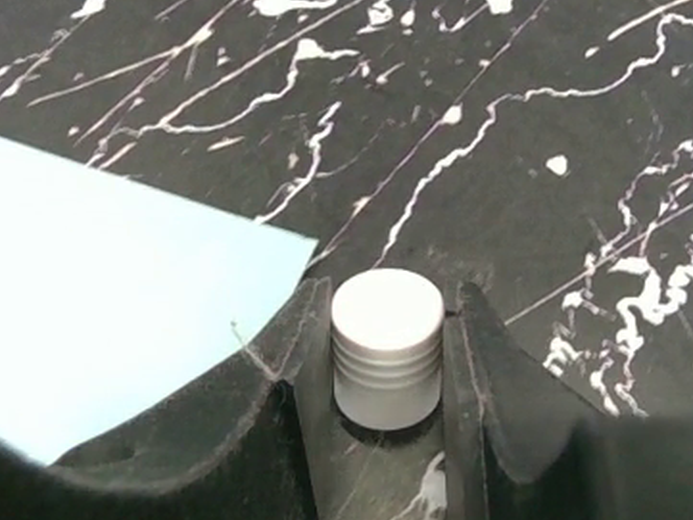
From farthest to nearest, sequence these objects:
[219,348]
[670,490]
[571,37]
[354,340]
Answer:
1. [571,37]
2. [219,348]
3. [354,340]
4. [670,490]

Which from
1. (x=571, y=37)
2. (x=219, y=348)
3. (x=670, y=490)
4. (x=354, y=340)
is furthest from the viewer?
(x=571, y=37)

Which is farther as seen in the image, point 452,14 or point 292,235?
point 452,14

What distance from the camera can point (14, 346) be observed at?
0.172m

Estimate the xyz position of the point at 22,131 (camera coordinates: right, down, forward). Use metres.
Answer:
(-0.074, -0.030, 0.197)

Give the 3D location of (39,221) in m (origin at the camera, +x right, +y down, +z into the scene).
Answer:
(-0.065, -0.009, 0.185)

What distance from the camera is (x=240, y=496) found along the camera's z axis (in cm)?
7.6

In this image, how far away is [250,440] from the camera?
0.081 m

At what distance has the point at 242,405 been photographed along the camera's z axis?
9.1 centimetres

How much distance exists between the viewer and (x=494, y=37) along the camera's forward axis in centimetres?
19.7

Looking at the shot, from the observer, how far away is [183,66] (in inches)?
7.93

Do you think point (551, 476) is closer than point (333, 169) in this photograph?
Yes

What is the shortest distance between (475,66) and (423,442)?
3.52 inches

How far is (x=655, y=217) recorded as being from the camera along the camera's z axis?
173 millimetres

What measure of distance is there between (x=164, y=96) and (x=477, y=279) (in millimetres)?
86

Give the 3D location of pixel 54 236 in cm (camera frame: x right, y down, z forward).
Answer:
(-6.1, -0.5, 18.3)

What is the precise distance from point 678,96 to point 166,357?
127 mm

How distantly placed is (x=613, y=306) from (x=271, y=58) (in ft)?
0.323

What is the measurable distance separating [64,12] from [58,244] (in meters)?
0.067

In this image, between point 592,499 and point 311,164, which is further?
point 311,164

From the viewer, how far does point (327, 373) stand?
0.474ft

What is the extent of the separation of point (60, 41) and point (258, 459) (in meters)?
0.157

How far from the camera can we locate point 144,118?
196mm
